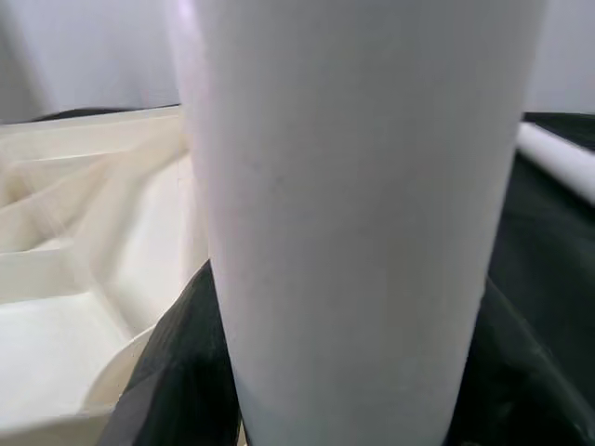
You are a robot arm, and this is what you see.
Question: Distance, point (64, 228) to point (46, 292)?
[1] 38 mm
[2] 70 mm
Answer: 2

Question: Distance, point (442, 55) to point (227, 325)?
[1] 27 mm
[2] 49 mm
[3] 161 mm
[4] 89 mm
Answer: 2

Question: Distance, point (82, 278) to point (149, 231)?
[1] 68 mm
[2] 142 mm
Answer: 1

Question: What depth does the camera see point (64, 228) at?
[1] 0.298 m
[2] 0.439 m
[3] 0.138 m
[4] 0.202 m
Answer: 1

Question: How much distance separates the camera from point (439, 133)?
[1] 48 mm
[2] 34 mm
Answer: 1

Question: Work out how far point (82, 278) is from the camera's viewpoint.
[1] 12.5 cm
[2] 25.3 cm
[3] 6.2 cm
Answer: 2

